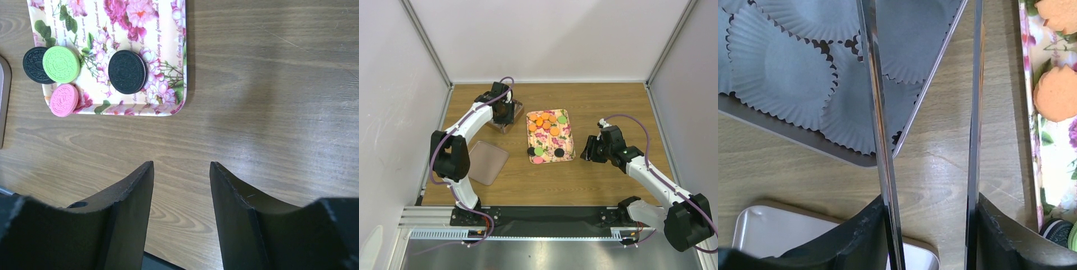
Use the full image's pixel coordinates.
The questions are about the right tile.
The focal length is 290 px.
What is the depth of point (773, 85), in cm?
21.4
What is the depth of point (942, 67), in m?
0.22
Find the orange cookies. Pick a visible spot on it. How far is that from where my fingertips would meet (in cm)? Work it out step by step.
Where the fingertips would meet: pixel (930, 198), depth ≈ 14.9 cm
Orange cookies: pixel (1061, 94), depth ≈ 21.5 cm
Ahead = object depth - fingertip depth = 21.5 - 14.9 = 6.6 cm
Right of the fingertips ≈ 9.7 cm
Down from the fingertips ≈ -7.0 cm
Total distance = √(ahead² + right² + down²) = √(6.6² + 9.7² + (-7.0)²) = 13.7 cm
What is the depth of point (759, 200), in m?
0.25
